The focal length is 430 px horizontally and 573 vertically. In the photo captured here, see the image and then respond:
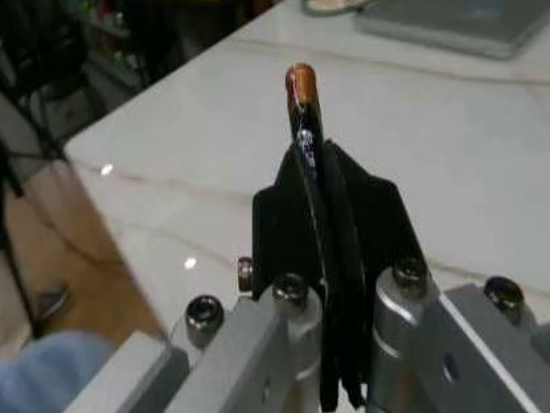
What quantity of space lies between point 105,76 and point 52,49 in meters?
0.522

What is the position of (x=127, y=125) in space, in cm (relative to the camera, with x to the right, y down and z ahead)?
(-29.6, -12.3, 84.7)

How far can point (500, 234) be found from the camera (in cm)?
41.9

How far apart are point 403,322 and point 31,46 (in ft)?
11.878

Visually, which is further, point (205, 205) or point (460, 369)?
point (205, 205)

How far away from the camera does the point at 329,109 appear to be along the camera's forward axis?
2.157ft

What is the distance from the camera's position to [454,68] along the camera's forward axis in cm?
63.5

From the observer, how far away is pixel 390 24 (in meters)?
0.759

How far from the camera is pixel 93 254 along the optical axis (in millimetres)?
2007

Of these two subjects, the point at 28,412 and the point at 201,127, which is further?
the point at 201,127

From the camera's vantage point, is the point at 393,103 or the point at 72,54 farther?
the point at 72,54

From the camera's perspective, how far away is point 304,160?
5.16 inches

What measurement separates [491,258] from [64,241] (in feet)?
7.029

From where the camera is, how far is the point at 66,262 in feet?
6.666

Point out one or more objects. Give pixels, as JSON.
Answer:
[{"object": "thin dark strip", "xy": [307, 130]}]

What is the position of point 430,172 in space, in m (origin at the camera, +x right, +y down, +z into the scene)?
(0.182, -0.030, 0.502)

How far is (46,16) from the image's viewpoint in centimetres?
321.7

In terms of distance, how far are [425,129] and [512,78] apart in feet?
0.451
